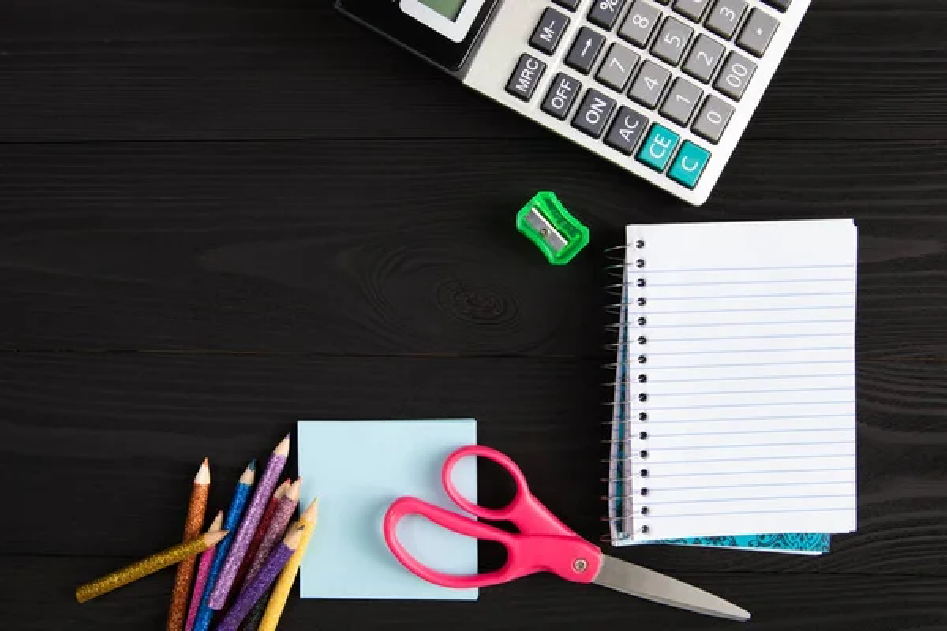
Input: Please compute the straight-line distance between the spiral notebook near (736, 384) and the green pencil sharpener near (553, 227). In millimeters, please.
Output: 103
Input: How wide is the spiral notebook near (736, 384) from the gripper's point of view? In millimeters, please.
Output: 102
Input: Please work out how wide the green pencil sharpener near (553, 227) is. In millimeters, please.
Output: 20
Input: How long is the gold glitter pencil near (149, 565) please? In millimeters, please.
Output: 71
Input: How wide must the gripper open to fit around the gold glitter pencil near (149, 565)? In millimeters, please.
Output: 7
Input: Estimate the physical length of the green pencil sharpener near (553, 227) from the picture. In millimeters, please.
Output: 29
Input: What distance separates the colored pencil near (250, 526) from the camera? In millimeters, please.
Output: 651
